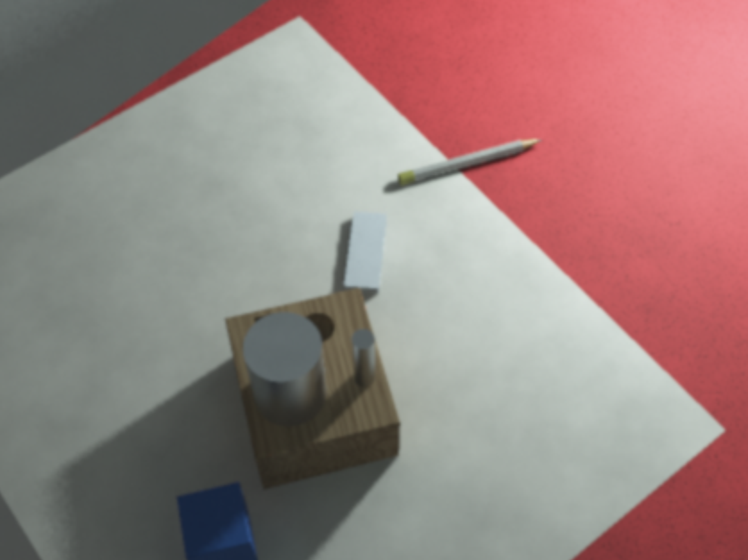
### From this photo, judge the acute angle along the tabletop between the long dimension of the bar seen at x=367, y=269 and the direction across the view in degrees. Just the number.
85

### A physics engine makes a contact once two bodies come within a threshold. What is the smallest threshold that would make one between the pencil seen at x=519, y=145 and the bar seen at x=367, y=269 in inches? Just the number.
1.4

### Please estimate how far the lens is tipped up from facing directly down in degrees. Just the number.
32

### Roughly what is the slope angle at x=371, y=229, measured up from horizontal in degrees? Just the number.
0

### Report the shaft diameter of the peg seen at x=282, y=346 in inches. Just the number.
1.9

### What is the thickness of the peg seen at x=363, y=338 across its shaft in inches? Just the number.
0.6

